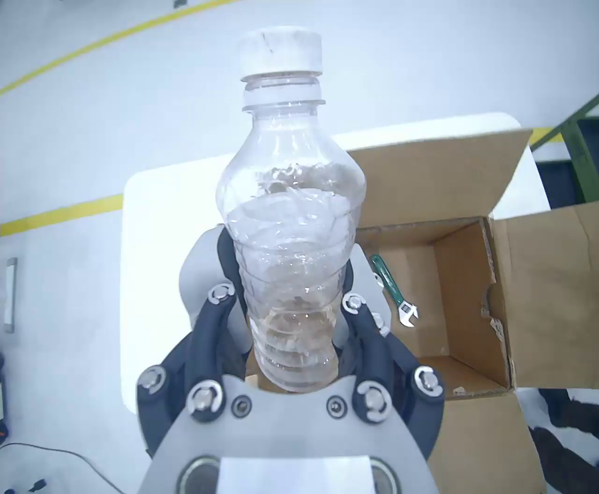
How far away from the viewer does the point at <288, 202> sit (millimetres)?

87mm

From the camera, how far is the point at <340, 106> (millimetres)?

1215mm

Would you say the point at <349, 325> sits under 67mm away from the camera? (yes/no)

no

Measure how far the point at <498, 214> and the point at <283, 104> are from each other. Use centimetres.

57.3cm

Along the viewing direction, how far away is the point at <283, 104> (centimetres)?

8.2cm

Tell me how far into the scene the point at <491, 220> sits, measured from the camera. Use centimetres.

30.7cm

